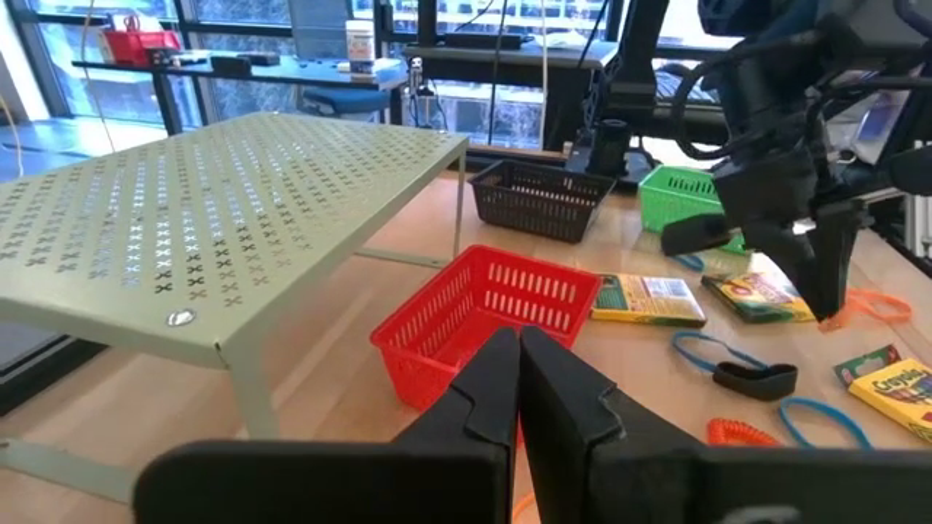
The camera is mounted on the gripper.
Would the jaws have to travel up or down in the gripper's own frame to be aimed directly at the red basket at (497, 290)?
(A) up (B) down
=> B
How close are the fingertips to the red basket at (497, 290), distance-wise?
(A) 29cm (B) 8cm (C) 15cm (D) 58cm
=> A
